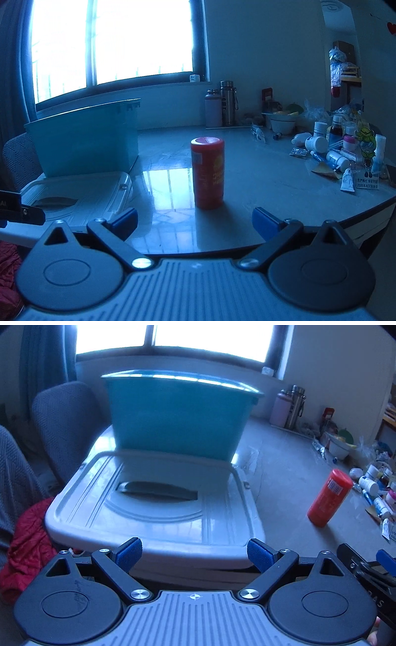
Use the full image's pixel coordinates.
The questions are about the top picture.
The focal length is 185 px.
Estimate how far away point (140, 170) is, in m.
0.442
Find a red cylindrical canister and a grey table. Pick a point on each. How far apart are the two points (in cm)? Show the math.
Red cylindrical canister: at (207, 172), depth: about 25.7 cm
Grey table: at (272, 183), depth: about 34.7 cm
Gap across the image: about 13.8 cm
Depth gap = 34.7 - 25.7 = 9.0 cm
Total distance = sqrt(gap across the image^2 + depth gap^2) = sqrt(13.8^2 + 9.0^2) = 16.5 cm
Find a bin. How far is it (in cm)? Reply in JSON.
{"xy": [87, 138], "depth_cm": 34.9}
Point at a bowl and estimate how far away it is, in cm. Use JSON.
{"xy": [282, 124], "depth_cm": 69.6}
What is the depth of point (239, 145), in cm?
58.8
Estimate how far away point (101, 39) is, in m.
0.853
